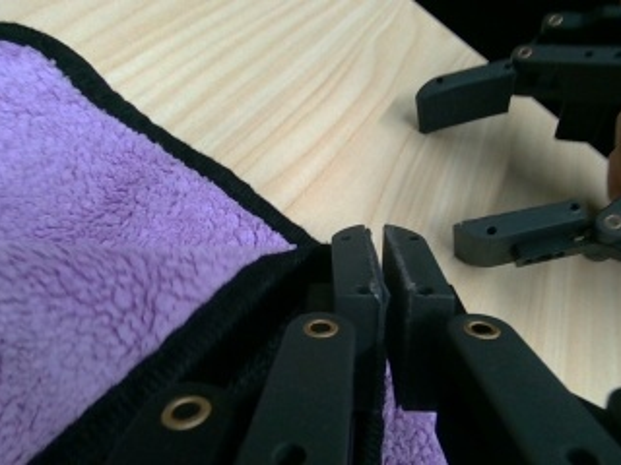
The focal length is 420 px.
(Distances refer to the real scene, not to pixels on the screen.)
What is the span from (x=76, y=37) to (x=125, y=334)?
0.340 feet

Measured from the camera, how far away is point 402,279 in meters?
0.080

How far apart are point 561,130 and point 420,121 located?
7.0 cm

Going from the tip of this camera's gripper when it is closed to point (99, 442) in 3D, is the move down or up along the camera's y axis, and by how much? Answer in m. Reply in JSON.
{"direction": "down", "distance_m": 0.025}

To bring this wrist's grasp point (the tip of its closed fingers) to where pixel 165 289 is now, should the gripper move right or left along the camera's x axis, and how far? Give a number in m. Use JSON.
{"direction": "left", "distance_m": 0.046}

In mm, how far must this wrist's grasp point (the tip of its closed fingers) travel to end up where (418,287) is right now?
38

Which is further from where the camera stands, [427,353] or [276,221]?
[276,221]

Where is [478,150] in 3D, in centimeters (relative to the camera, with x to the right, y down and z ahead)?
(8.2, -4.0, 20.1)

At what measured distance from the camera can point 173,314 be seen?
8.4 cm

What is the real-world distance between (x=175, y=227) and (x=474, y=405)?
0.083 m

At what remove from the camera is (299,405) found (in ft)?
0.172

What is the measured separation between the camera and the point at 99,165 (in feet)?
0.364

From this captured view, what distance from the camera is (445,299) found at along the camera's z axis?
0.236 feet

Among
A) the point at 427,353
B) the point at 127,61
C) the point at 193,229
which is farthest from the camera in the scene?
the point at 127,61

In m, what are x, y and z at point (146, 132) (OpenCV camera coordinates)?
(-0.046, -0.028, 0.122)

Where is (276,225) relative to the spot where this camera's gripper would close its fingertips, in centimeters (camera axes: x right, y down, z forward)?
(-2.7, -1.0, 1.2)

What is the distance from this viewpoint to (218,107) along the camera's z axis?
144 mm

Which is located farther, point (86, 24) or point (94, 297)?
point (86, 24)

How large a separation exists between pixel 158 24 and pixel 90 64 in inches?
1.51

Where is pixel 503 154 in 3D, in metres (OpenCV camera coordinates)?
(0.099, -0.040, 0.209)

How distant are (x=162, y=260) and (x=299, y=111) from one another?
9.2 centimetres

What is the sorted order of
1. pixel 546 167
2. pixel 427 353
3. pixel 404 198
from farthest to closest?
pixel 546 167 > pixel 404 198 > pixel 427 353

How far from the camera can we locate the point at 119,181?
0.365 feet

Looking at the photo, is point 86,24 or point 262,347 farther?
point 86,24

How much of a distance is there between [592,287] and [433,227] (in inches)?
3.46

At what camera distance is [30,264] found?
0.257ft

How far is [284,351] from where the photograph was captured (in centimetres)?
6.3
